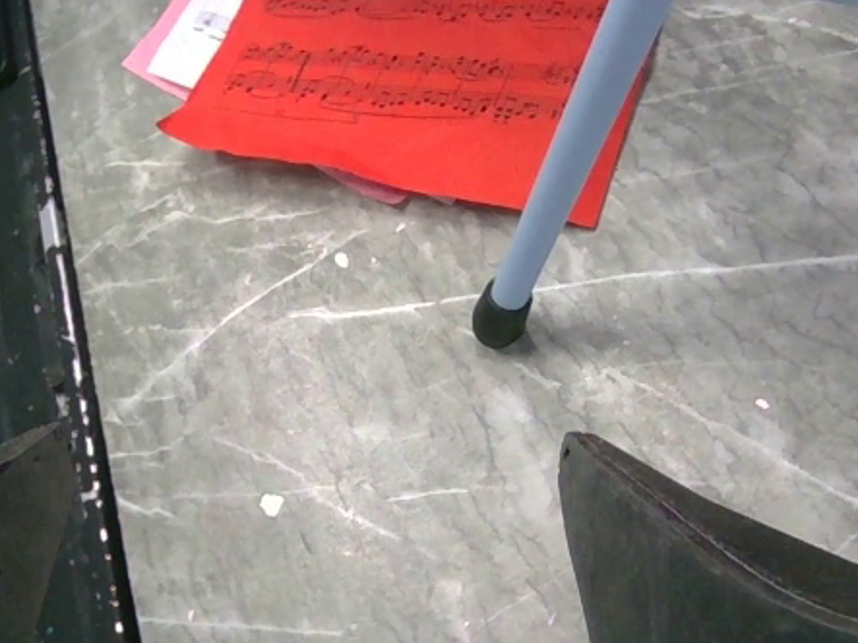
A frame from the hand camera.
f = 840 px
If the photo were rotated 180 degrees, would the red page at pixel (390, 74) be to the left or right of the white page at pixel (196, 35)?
Left.

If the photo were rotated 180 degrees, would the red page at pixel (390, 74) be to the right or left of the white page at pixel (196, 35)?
Left.

